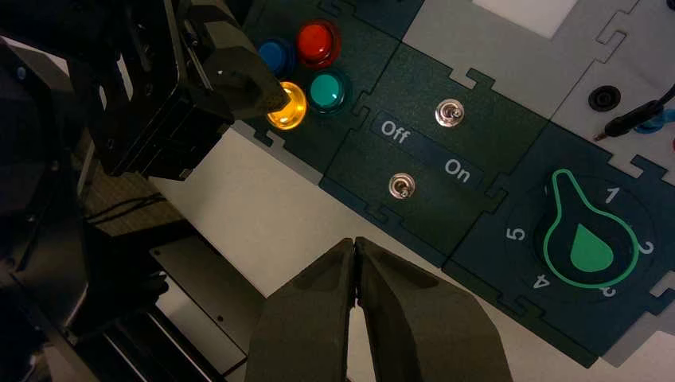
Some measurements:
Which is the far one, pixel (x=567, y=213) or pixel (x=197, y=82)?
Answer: pixel (x=567, y=213)
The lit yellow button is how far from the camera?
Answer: about 23.1 cm
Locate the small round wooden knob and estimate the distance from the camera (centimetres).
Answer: not in frame
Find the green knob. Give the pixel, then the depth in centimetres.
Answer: (x=587, y=239), 17.2 cm
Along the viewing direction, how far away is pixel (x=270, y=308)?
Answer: about 7.7 cm
